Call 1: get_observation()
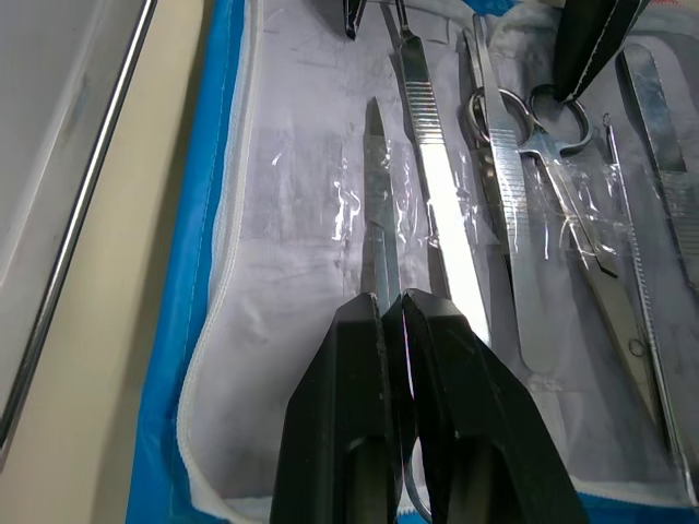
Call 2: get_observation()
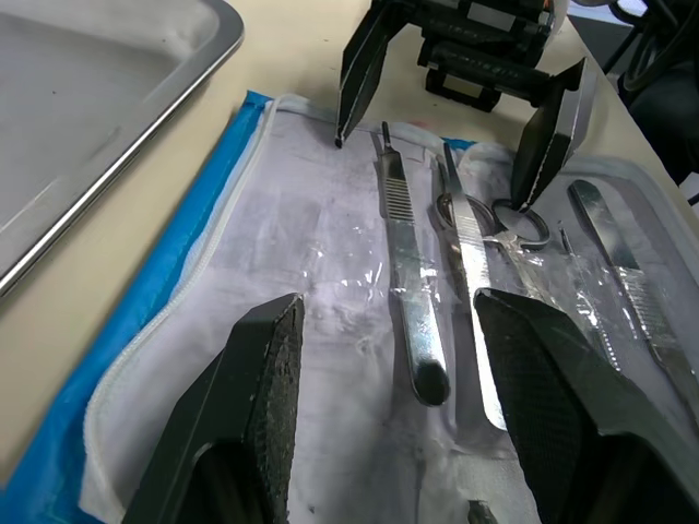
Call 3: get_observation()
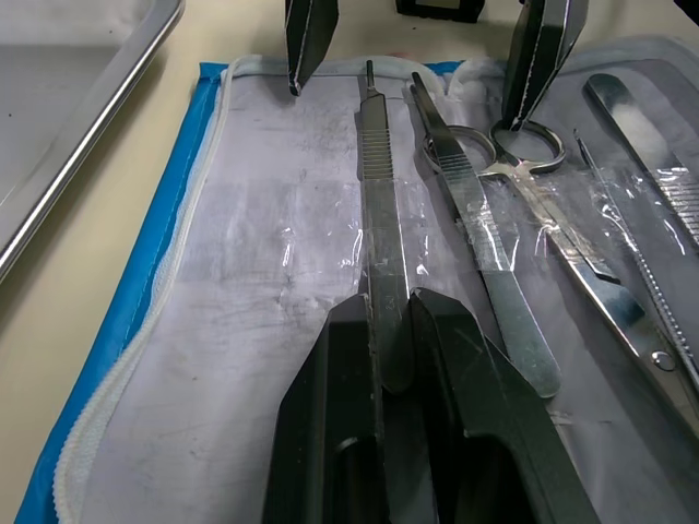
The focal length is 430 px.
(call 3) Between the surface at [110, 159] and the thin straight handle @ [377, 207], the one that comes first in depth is the thin straight handle @ [377, 207].
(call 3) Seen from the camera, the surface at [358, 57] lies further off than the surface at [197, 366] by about 3.0 inches.
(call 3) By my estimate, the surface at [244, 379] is 3.7 inches from the camera.
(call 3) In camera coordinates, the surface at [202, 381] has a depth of 3.7 inches.
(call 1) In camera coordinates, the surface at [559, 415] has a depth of 4.3 inches.
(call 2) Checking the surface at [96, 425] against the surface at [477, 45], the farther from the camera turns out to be the surface at [477, 45].
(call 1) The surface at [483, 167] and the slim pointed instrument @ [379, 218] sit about 1.6 inches from each other.
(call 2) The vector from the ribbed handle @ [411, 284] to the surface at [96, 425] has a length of 3.4 inches.
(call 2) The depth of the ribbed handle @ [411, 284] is 5.1 inches.
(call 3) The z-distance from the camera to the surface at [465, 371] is 2.6 inches.
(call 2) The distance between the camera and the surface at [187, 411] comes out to 2.4 inches.
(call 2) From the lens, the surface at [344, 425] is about 3.9 inches away.
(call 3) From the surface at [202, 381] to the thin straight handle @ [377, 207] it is 2.5 inches.
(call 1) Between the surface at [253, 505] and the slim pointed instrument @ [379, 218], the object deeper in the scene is the slim pointed instrument @ [379, 218].
